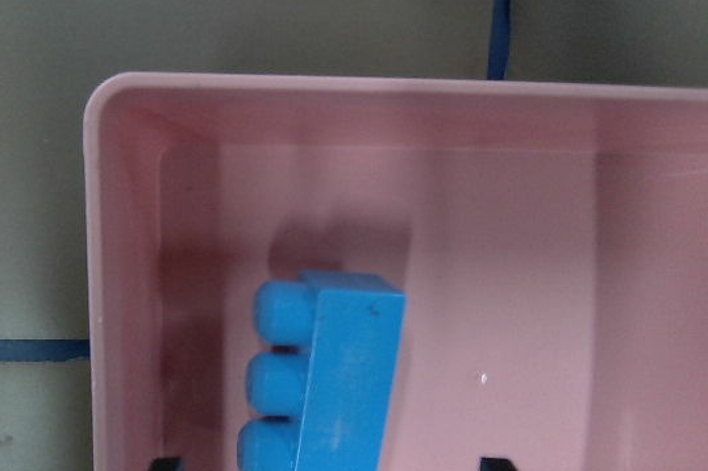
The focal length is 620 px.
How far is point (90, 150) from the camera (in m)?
0.18
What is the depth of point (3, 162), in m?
0.27
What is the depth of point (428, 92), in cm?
18.2
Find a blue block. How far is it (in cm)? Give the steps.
Position in the image: (320, 392)
Edges: (246, 376), (390, 394)
Apparent size = √((390 - 246)² + (394 - 376)²) = 145 px
True size ≈ 6.1 cm
Distance from the camera = focal length × true size / apparent size = 620 × 6.1 / 145 = 26.1 cm
